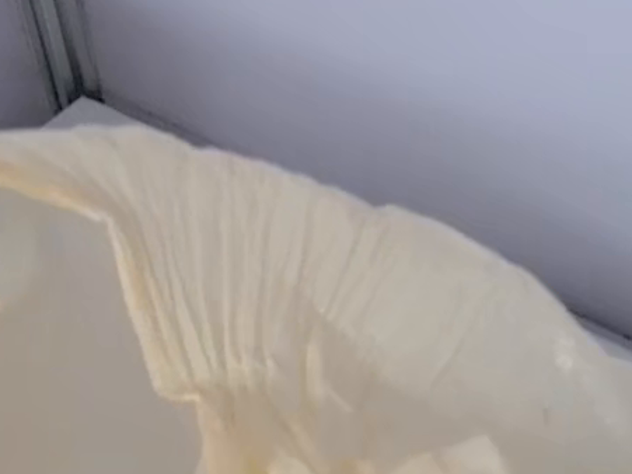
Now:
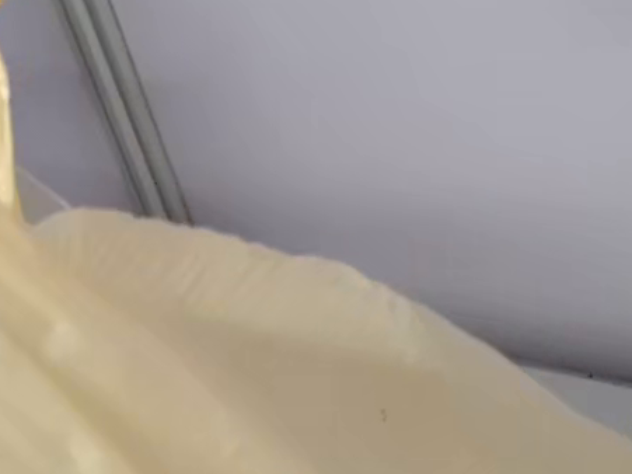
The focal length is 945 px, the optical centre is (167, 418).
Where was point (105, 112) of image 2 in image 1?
out of view
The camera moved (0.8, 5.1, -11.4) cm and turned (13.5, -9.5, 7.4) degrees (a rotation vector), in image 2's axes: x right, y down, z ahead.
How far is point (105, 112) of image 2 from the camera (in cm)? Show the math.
Match in image 1: out of view, so can't triangulate
Estimated depth: about 79.0 cm
